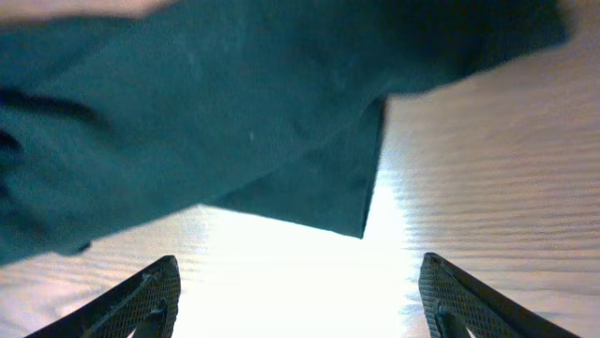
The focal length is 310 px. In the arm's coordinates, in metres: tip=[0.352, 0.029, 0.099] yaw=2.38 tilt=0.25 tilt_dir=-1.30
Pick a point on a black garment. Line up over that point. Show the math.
Black garment: at (207, 103)
Spot straight below the gripper: (334, 172)
Error right in the picture ≈ -0.083 m
Error up in the picture ≈ 0.042 m
Picture right, in the arm's axes = (cos(yaw), sin(yaw)) = (cos(2.38), sin(2.38)) = (-0.724, 0.690)
Picture up, in the arm's axes = (-sin(yaw), cos(yaw)) = (-0.690, -0.724)
Move = error right × picture right + error up × picture up = -0.083 × (-0.724, 0.690) + 0.042 × (-0.690, -0.724) = (0.031, -0.088) m
New position = tip + move = (0.352, 0.029) + (0.031, -0.088) = (0.383, -0.059) m
Length of the move = √(0.031² + (-0.088)²) = 0.093 m
Lined up already (within 0.02 m)? 0.093 ≥ 0.02, so no
